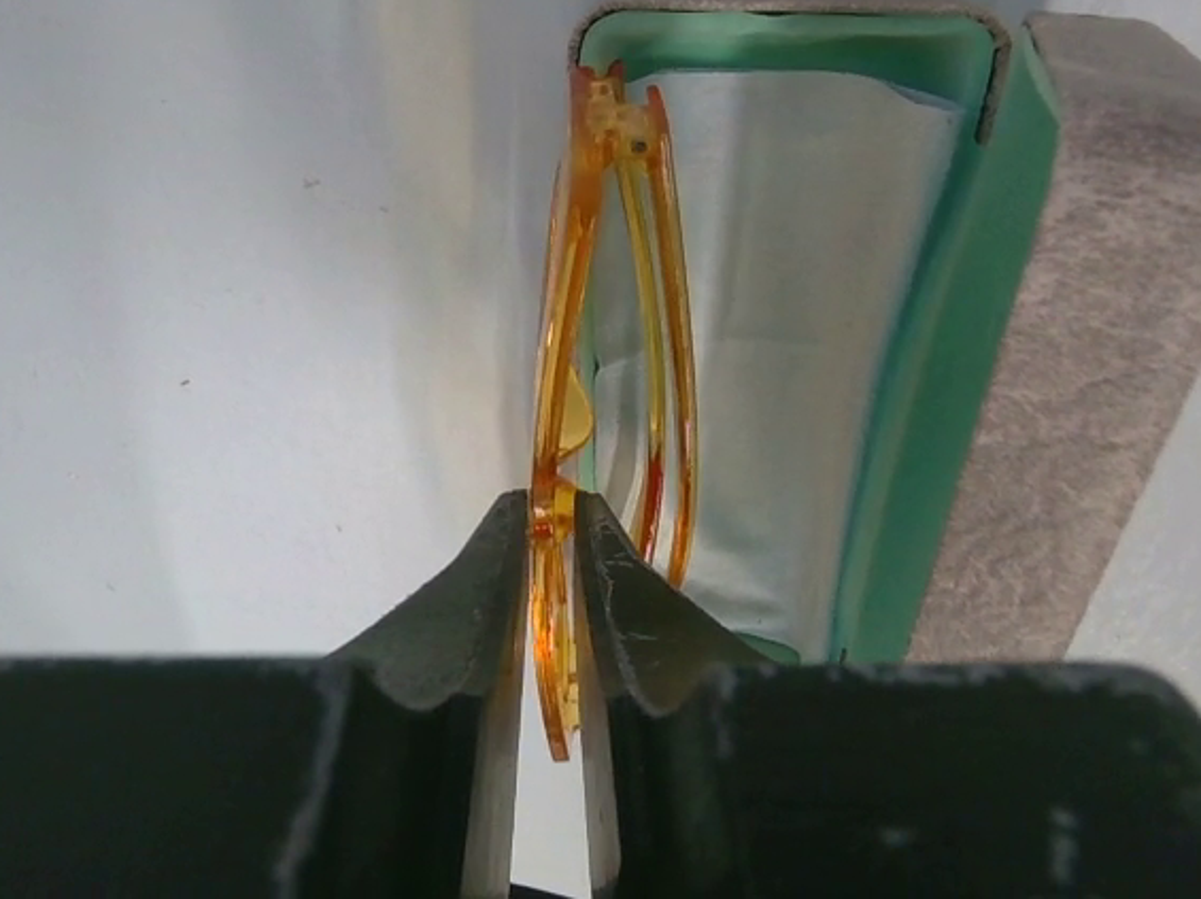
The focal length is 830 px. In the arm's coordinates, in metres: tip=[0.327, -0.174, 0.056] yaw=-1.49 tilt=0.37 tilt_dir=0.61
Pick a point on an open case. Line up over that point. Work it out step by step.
Open case: at (932, 347)
Where the gripper would land: (585, 374)
Offset right in the image ~ 0.063 m
Offset up in the image ~ 0.026 m
Image right, in the arm's axes = (cos(yaw), sin(yaw)) = (cos(-1.49), sin(-1.49)) = (0.081, -0.997)
Image up, in the arm's axes = (-sin(yaw), cos(yaw)) = (0.997, 0.081)
Move = offset right * image right + offset up * image up = 0.063 * (0.081, -0.997) + 0.026 * (0.997, 0.081) = (0.031, -0.061) m
Target = tip + move = (0.327, -0.174) + (0.031, -0.061) = (0.358, -0.235) m
Distance to move = sqrt(0.031**2 + (-0.061)**2) = 0.068 m
Lined up already (within 0.02 m)? 0.068 >= 0.02, so no
